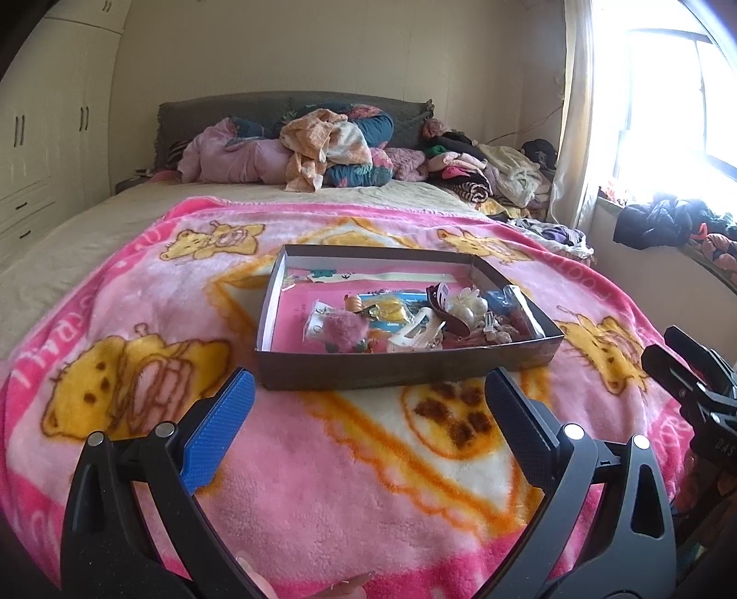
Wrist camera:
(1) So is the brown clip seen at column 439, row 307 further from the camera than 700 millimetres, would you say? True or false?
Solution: False
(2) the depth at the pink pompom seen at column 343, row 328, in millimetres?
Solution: I'd estimate 229 millimetres.
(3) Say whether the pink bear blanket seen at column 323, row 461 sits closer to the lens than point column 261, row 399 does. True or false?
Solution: True
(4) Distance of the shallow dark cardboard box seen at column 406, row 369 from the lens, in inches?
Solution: Close to 8.6 inches.
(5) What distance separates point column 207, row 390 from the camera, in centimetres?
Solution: 18.7 centimetres or so.
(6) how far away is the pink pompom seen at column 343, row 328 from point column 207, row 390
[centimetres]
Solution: I'd say 12.2 centimetres.
